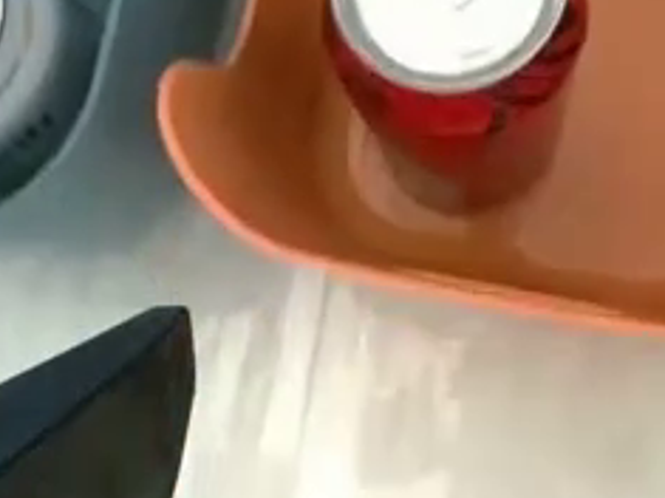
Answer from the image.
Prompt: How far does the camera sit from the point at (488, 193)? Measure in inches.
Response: Close to 11.7 inches.

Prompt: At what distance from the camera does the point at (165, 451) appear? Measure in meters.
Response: 0.101 meters from the camera.

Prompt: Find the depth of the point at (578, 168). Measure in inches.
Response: Estimated at 12.5 inches.

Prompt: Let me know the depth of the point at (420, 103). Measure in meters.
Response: Looks like 0.212 meters.

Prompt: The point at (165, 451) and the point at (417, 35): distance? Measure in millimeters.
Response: Roughly 135 millimeters.

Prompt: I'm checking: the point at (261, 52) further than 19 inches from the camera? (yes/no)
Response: no

